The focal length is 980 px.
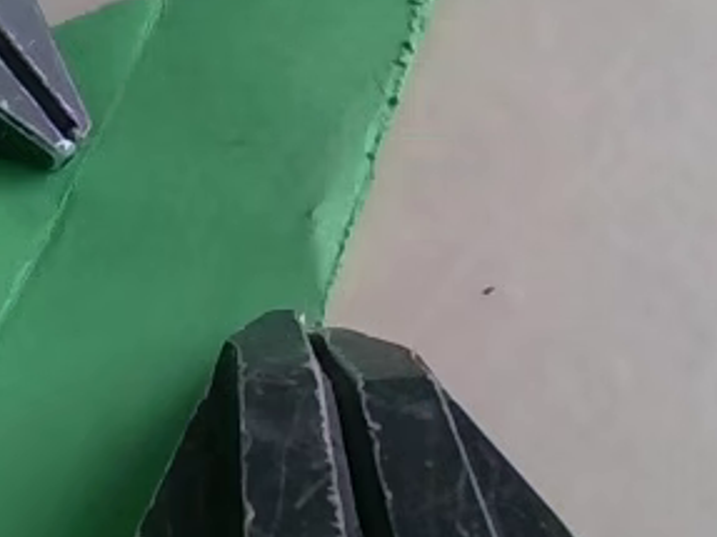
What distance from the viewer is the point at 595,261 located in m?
0.117

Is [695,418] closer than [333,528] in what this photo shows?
No

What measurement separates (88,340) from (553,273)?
54 mm

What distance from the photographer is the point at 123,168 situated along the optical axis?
0.400 ft

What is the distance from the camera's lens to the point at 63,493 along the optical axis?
3.86 inches

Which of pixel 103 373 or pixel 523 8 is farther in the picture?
pixel 523 8

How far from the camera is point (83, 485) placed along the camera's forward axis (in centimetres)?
9.8

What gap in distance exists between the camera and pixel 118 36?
134 millimetres

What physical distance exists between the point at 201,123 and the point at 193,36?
0.053 feet

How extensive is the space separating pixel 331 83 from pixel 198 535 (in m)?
0.076

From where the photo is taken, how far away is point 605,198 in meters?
0.122

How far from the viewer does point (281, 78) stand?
0.129 metres

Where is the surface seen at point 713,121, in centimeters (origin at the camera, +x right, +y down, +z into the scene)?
(4.5, -1.9, 13.0)

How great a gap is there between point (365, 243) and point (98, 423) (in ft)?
0.122

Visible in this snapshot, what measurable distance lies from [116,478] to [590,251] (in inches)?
2.36

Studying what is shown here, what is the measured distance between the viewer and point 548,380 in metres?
0.108

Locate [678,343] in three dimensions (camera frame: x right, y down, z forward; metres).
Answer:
(0.035, 0.008, 0.112)

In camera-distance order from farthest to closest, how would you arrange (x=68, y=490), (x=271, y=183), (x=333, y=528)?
1. (x=271, y=183)
2. (x=68, y=490)
3. (x=333, y=528)

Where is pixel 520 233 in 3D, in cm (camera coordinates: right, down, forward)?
(1.9, -0.4, 11.8)

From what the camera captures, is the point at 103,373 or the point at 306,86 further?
the point at 306,86

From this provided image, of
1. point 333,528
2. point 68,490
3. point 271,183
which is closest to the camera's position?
point 333,528

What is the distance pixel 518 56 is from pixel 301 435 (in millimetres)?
78

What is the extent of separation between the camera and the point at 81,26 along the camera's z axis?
135 millimetres
